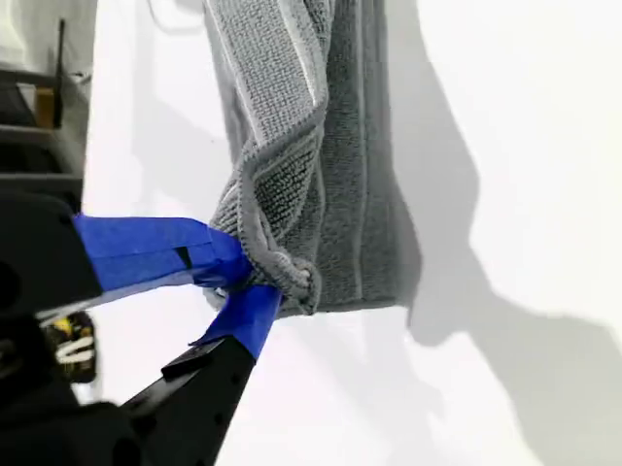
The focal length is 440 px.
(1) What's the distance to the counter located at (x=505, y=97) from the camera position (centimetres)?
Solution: 17.3 centimetres
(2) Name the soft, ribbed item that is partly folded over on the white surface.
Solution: a towel
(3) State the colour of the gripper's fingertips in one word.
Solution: blue
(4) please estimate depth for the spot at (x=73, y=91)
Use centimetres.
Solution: 230.8 centimetres
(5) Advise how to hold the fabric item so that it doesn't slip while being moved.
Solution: pinch its edge or corner firmly
